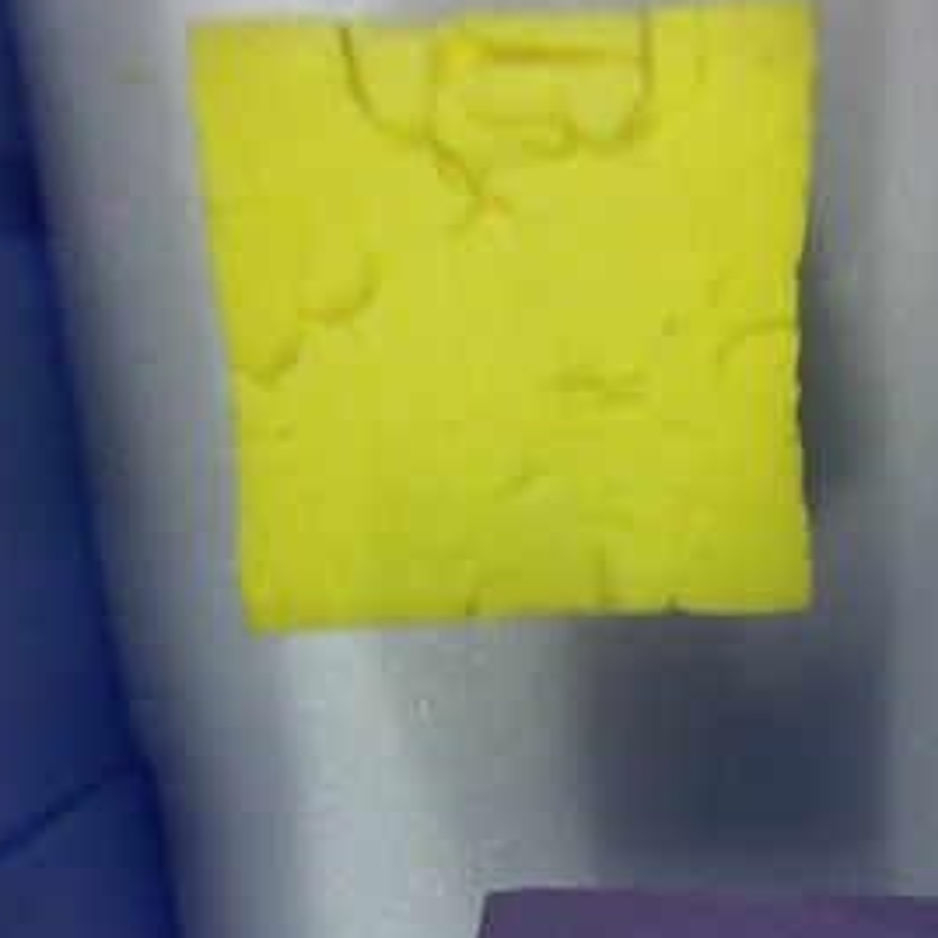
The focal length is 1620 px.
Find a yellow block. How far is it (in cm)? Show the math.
Location: (505, 232)
Opposite edges: (500, 15), (520, 610)
Size in pixels = √((520 - 500)² + (610 - 15)²) = 595 px
Real size ≈ 5.7 cm
Depth = focal length × real size / size in pixels = 1620 × 5.7 / 595 = 15.5 cm
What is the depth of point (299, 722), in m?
0.224
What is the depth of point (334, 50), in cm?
15.4
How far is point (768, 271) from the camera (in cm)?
15.7
